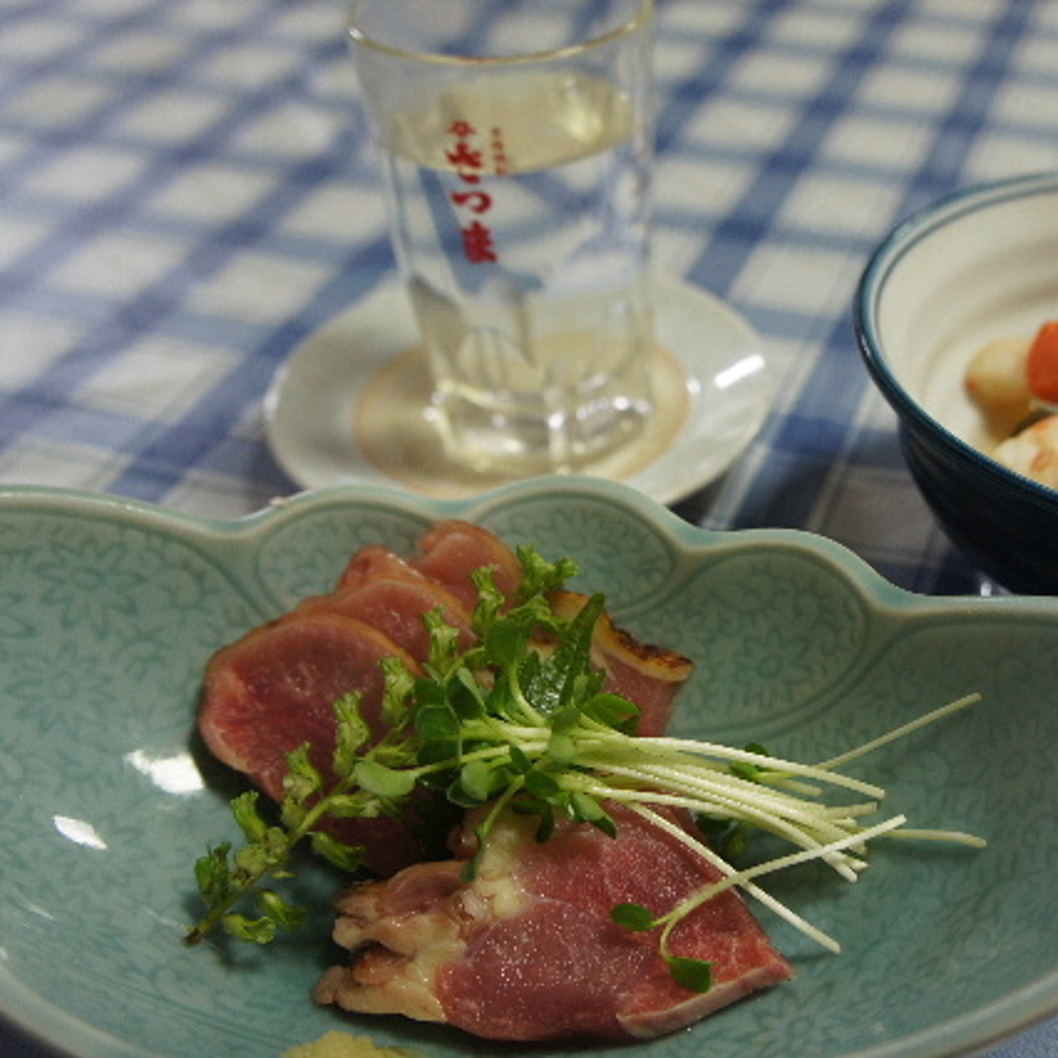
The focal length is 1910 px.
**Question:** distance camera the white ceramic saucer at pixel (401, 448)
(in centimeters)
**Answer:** 39.4

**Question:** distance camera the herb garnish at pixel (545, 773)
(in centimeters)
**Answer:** 28.1

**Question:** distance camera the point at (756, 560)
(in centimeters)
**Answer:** 31.5

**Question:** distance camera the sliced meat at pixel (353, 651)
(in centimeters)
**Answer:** 30.0

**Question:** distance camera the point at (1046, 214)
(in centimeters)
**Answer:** 38.0

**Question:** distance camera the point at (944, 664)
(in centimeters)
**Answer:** 30.1

